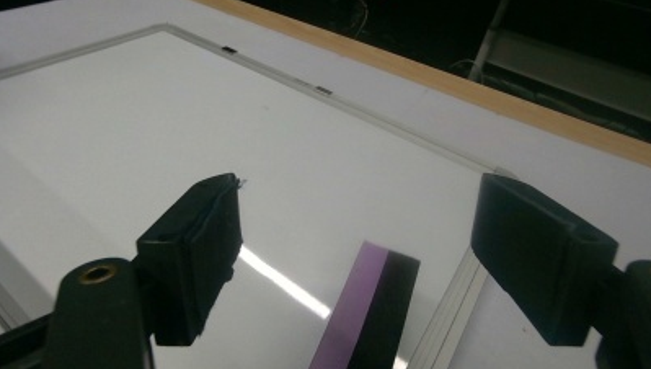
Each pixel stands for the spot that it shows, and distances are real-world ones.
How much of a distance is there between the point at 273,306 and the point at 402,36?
5.739 ft

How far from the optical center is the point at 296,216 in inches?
9.50

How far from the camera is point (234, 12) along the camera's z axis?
0.539m

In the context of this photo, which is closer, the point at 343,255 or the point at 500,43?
the point at 343,255

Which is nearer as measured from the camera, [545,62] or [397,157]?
[397,157]

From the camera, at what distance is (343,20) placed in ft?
5.689

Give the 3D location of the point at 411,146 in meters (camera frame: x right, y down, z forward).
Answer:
(0.075, -0.033, 0.309)

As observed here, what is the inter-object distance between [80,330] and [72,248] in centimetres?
19.5

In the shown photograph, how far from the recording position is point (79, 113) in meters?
0.303

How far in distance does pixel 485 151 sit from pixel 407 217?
0.417ft

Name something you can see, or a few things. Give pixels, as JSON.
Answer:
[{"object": "eraser", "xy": [364, 315]}]

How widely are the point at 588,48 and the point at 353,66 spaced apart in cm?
135.0

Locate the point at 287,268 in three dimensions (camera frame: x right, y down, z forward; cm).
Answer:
(-2.2, 5.0, 21.2)

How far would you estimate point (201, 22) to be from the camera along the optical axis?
48.5 centimetres

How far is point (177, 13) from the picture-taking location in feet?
1.641

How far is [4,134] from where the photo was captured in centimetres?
27.5

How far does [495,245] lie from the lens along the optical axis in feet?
0.297

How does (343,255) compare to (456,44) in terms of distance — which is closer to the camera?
(343,255)
